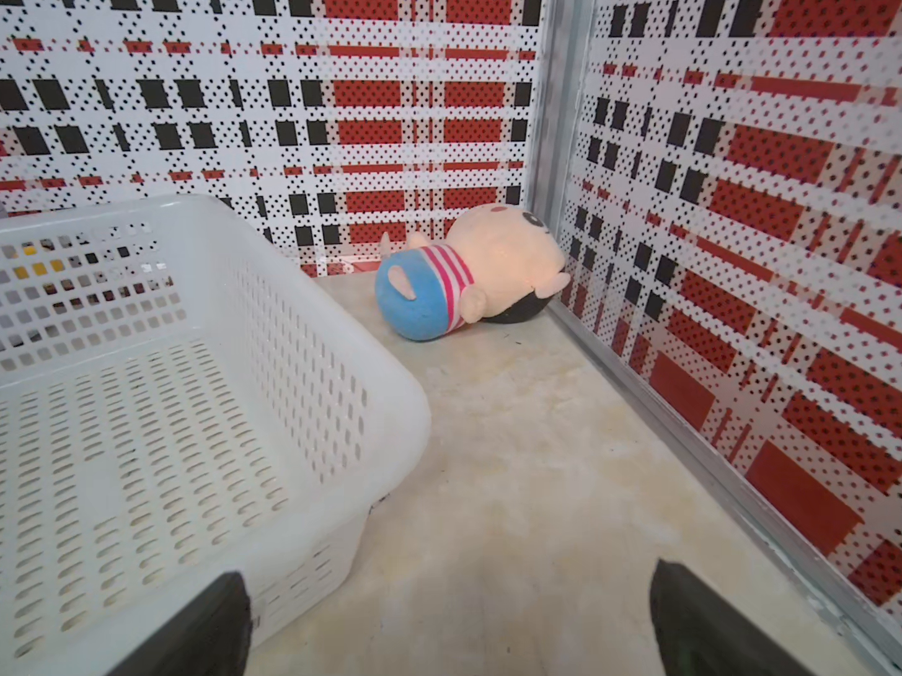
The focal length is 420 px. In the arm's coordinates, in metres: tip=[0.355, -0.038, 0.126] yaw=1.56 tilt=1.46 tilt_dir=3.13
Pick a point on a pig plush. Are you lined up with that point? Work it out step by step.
Pig plush: at (466, 276)
Going straight down, the gripper lands: below the image
Offset right in the image ~ 0.013 m
Offset up in the image ~ 0.283 m
Image right, in the arm's axes = (cos(yaw), sin(yaw)) = (cos(1.56), sin(1.56)) = (0.011, 1.000)
Image up, in the arm's axes = (-sin(yaw), cos(yaw)) = (-1.000, 0.011)
Move = offset right * image right + offset up * image up = 0.013 * (0.011, 1.000) + 0.283 * (-1.000, 0.011) = (-0.283, 0.016) m
New position = tip + move = (0.355, -0.038) + (-0.283, 0.016) = (0.072, -0.022) m
Distance to move = sqrt((-0.283)**2 + 0.016**2) = 0.283 m
Lined up (within 0.02 m)? 0.283 >= 0.02, so no
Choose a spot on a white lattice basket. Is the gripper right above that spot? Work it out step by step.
White lattice basket: at (402, 399)
Going straight down, the gripper lands: below the image
Offset right in the image ~ -0.019 m
Offset up in the image ~ 0.075 m
Image right, in the arm's axes = (cos(yaw), sin(yaw)) = (cos(1.56), sin(1.56)) = (0.011, 1.000)
Image up, in the arm's axes = (-sin(yaw), cos(yaw)) = (-1.000, 0.011)
Move = offset right * image right + offset up * image up = -0.019 * (0.011, 1.000) + 0.075 * (-1.000, 0.011) = (-0.075, -0.018) m
New position = tip + move = (0.355, -0.038) + (-0.075, -0.018) = (0.280, -0.056) m
Distance to move = sqrt((-0.075)**2 + (-0.018)**2) = 0.077 m
Lined up (within 0.02 m)? 0.077 >= 0.02, so no
